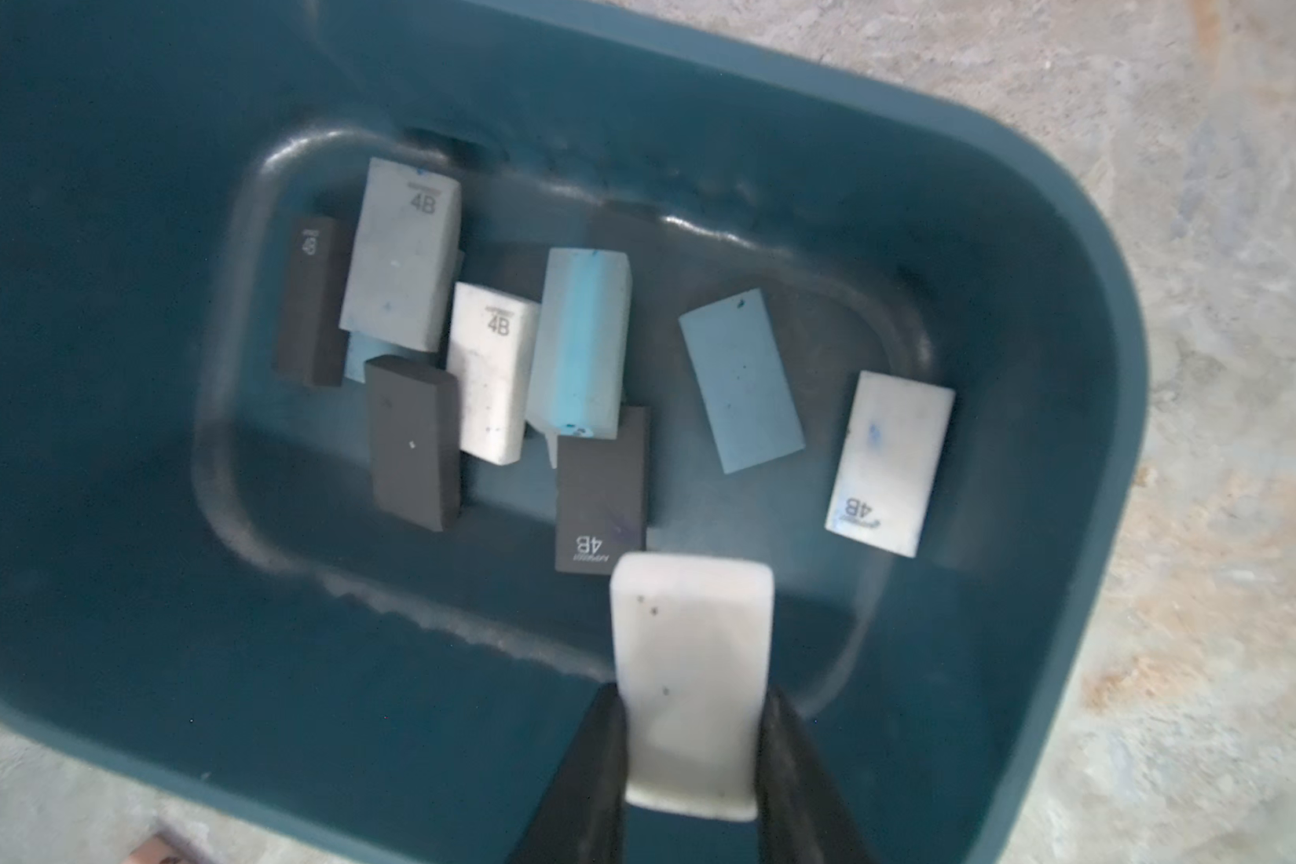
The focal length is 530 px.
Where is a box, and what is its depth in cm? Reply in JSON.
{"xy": [1021, 283], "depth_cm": 10.9}
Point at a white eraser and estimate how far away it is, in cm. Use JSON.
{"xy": [690, 634], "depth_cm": 8.2}
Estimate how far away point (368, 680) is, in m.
0.14
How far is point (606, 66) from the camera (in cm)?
10.2
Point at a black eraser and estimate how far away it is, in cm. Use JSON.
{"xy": [599, 487], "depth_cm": 14.5}
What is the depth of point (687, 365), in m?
0.16
